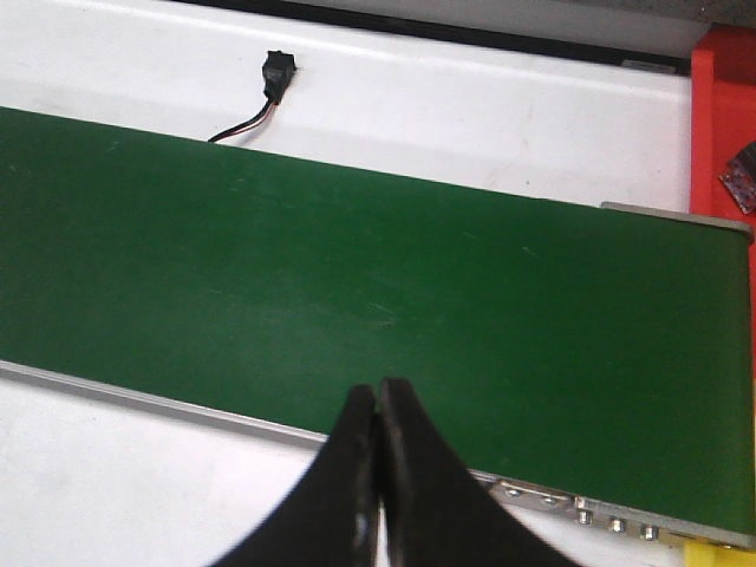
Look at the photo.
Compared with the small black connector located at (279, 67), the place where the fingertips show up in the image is lower.
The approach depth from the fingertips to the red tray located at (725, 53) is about 34 cm.
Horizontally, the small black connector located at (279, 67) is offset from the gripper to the left.
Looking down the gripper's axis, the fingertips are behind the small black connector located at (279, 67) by 37 cm.
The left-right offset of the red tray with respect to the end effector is 24 cm right.
